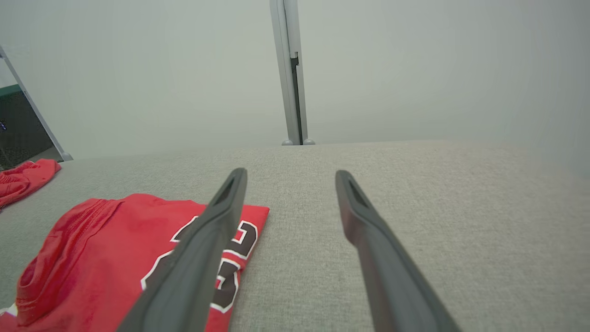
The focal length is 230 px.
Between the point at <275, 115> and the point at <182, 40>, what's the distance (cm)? About 33.2 cm.
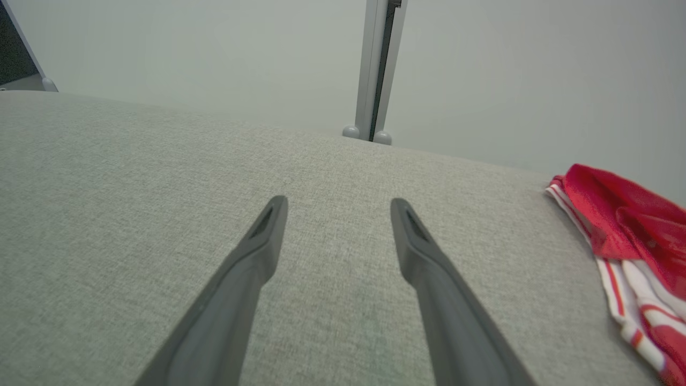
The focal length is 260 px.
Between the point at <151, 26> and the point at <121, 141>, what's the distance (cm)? About 49.8 cm.
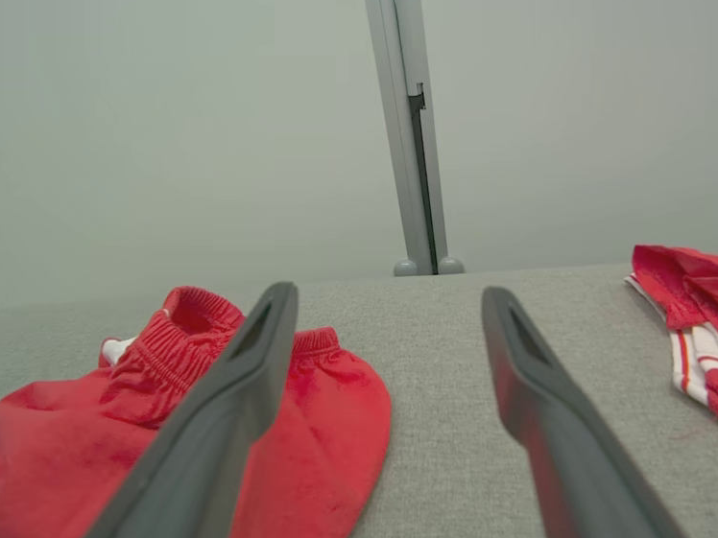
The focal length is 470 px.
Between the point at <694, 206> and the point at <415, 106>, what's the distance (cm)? About 39.8 cm.
